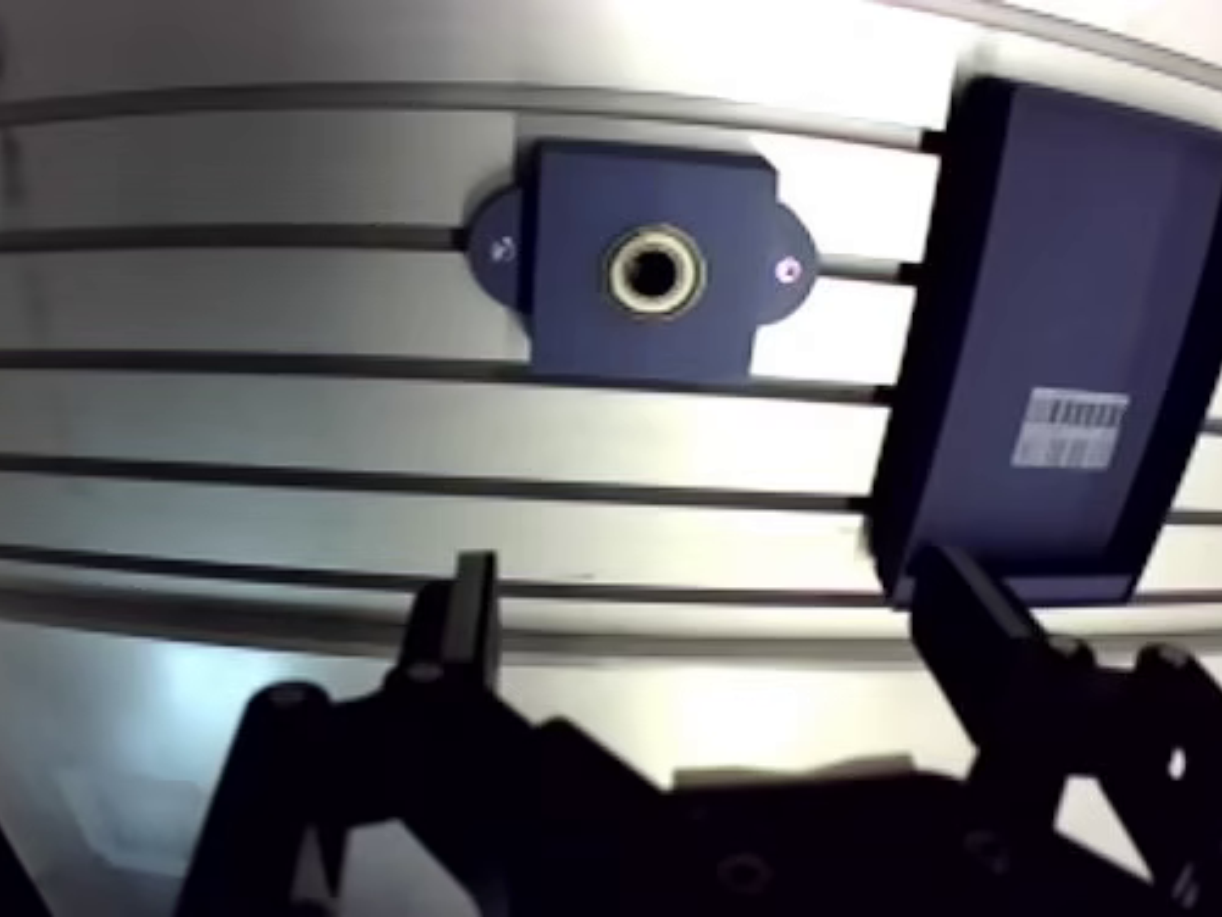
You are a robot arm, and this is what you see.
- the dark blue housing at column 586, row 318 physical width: 7.8 cm
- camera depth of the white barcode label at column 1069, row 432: 34.2 cm
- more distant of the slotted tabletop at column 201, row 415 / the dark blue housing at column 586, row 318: the slotted tabletop
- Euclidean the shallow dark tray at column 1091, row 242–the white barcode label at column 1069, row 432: 8.3 cm
